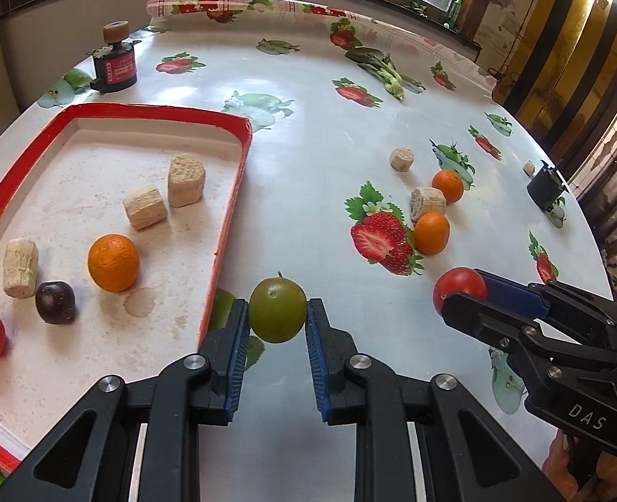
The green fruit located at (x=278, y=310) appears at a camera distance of 11.3 centimetres.
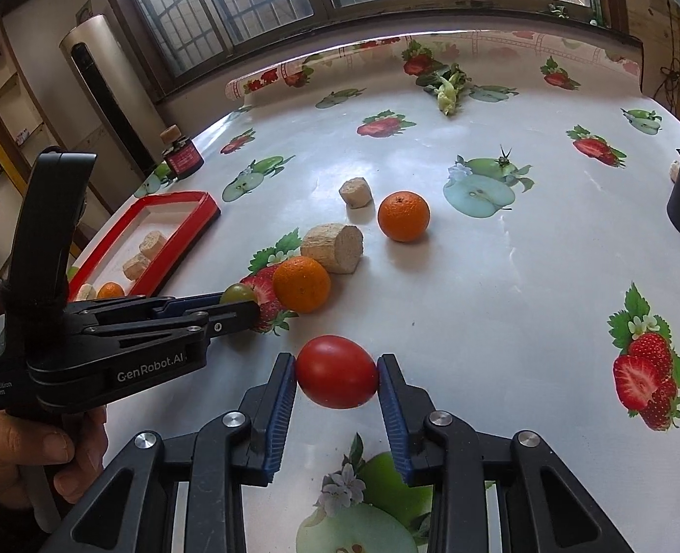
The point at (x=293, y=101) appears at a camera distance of 54.0 centimetres.
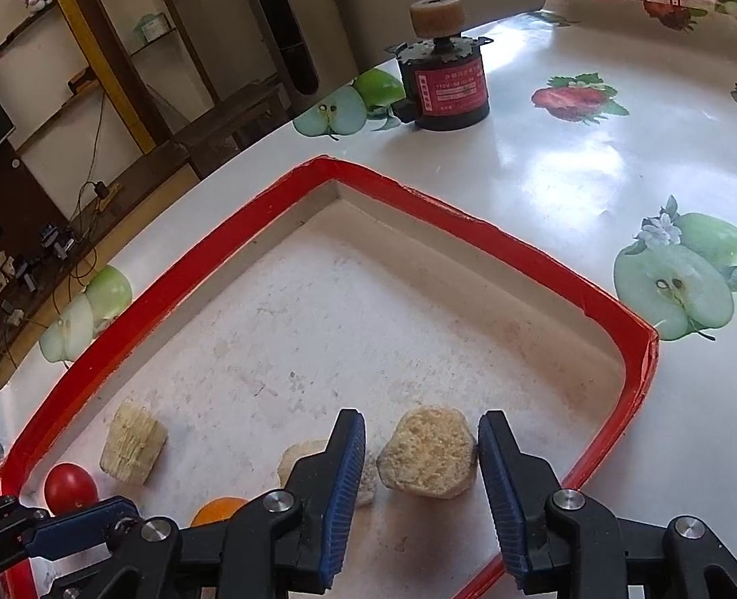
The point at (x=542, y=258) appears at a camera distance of 14.2 centimetres.
